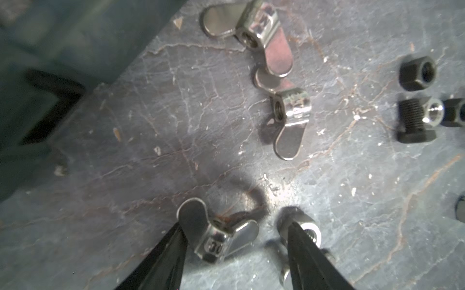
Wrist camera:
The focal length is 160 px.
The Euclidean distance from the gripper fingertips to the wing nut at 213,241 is 12mm.
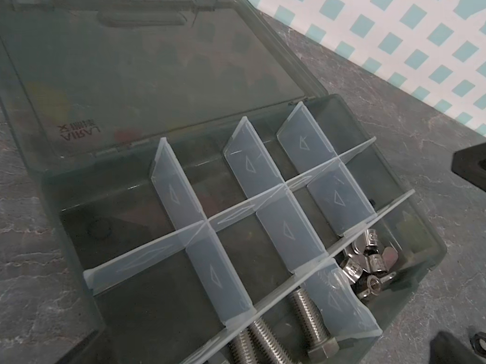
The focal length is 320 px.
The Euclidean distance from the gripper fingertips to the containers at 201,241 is 129mm.
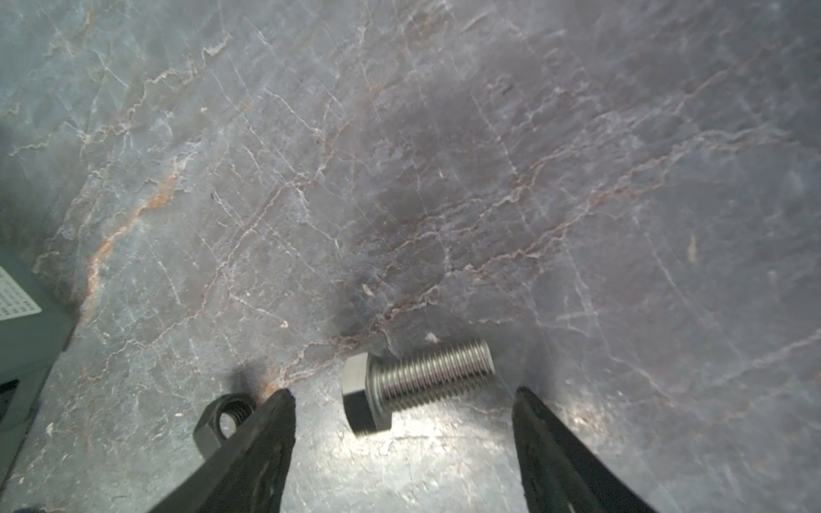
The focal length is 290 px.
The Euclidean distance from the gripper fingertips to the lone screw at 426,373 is 14mm.
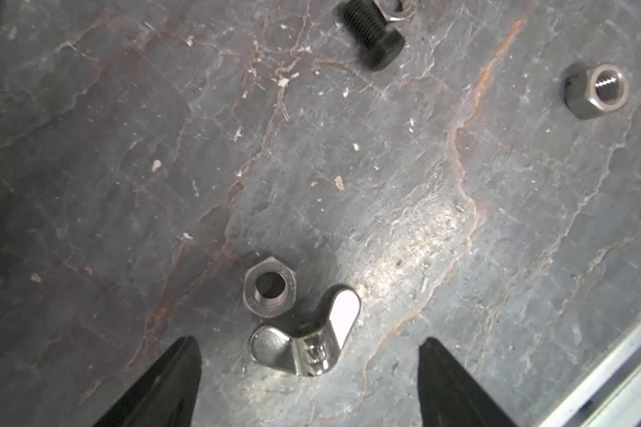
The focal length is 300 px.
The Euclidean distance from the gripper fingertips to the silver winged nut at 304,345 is 42mm.
